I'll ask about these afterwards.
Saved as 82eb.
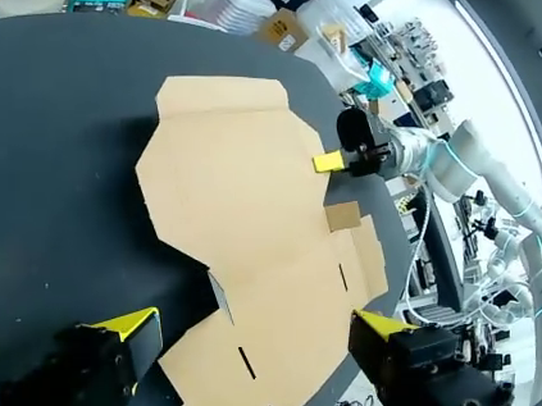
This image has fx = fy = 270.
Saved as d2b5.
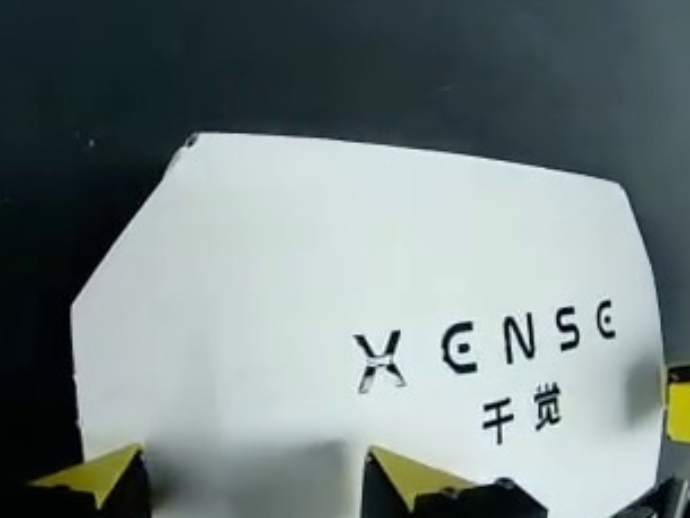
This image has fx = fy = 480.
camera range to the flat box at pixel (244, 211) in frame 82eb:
27.2 cm
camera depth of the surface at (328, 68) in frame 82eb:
116.4 cm
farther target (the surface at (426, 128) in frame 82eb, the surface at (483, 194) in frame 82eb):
the surface at (426, 128) in frame 82eb
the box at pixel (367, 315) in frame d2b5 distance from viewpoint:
14.0 cm
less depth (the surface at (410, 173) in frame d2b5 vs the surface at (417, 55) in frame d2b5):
the surface at (410, 173) in frame d2b5
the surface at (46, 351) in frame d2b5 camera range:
12.5 cm
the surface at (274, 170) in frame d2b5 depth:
13.2 cm
